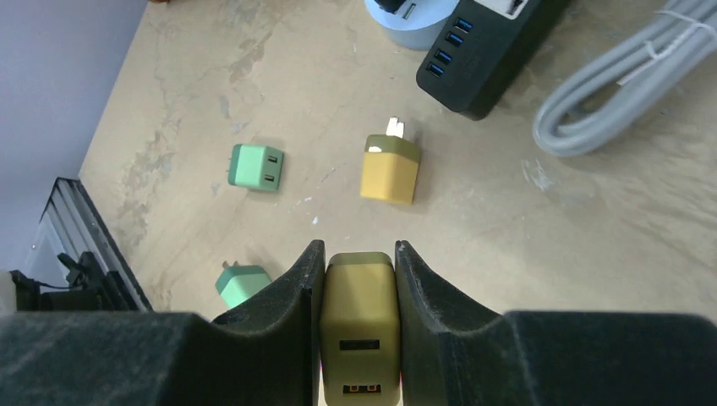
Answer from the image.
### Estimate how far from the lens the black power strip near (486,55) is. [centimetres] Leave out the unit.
22.2

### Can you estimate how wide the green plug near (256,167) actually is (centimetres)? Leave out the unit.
4.9

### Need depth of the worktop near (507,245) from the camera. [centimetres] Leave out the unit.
23.9

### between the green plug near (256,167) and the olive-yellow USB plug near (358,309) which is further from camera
green plug

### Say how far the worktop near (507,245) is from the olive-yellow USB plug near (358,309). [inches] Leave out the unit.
6.4

